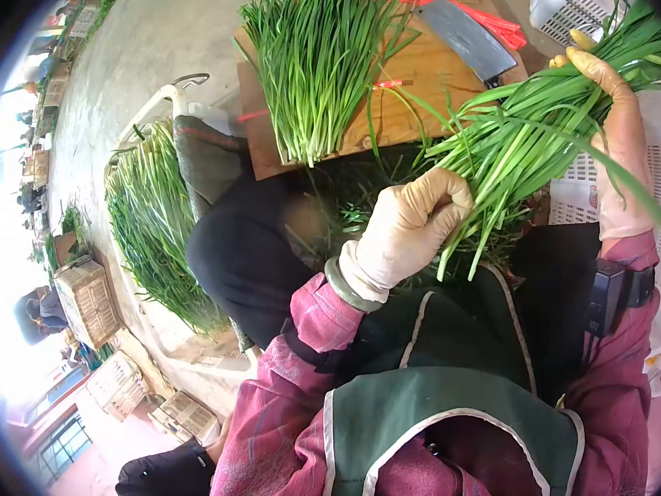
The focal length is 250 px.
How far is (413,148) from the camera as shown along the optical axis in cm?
48.2

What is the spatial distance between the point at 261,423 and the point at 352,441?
0.369 feet

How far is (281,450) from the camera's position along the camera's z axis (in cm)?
17.2

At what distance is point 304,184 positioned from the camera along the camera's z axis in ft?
1.895

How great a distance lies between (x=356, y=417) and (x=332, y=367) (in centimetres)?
9.5

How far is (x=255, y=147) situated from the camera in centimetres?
49.9

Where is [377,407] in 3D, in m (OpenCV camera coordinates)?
(0.034, 0.124, 0.166)

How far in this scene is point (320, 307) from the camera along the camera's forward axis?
0.796ft

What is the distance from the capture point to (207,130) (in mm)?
442

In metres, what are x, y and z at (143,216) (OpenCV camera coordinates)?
(-0.459, -0.080, 0.493)

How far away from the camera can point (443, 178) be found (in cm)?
18.5

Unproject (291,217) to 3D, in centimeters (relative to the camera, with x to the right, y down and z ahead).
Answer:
(-9.2, -7.1, 58.2)

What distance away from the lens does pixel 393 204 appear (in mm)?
197

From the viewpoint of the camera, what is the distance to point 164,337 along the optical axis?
27.72 inches

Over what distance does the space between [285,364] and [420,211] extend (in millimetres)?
201

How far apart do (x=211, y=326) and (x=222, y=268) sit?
54.4 cm

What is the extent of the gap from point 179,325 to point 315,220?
1.974ft

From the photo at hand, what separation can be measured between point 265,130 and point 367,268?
1.353ft
